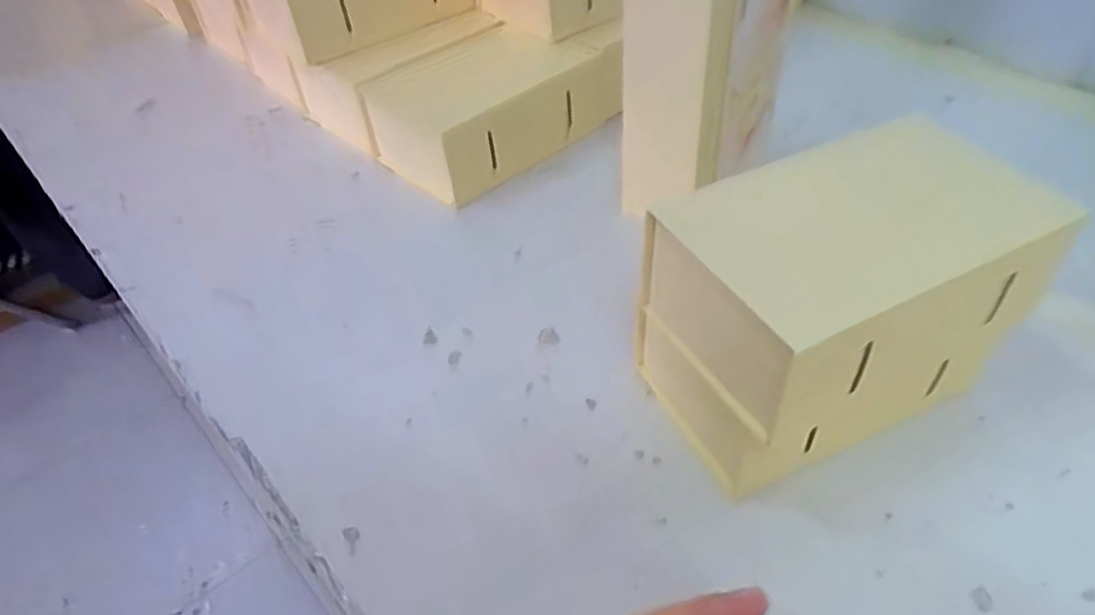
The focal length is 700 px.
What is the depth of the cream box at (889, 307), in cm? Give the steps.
Opposite edges: (662, 406), (1081, 208)
True size ≈ 22.8 cm
Size in pixels = √((1081 − 662)² + (406 − 208)²) = 463 px
Depth = focal length × true size / size in pixels = 700 × 22.8 / 463 = 34.5 cm
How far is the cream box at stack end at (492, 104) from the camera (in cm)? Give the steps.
Opposite edges: (377, 158), (622, 50)
True size ≈ 21.0 cm
Size in pixels = √((622 − 377)² + (158 − 50)²) = 268 px
Depth = focal length × true size / size in pixels = 700 × 21.0 / 268 = 54.9 cm
